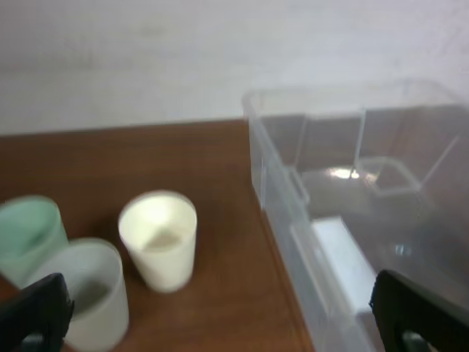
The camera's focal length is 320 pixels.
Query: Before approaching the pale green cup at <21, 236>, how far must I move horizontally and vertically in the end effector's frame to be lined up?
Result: Left by 22.5 cm and down by 13.9 cm.
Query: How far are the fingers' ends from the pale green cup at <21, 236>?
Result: 33.8 cm.
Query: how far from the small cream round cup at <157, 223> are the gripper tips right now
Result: 27.3 cm.
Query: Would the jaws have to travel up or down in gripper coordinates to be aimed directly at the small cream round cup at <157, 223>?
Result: Down.
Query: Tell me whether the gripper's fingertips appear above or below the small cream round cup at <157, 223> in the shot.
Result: Below.
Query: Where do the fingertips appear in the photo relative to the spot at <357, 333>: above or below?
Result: Above.
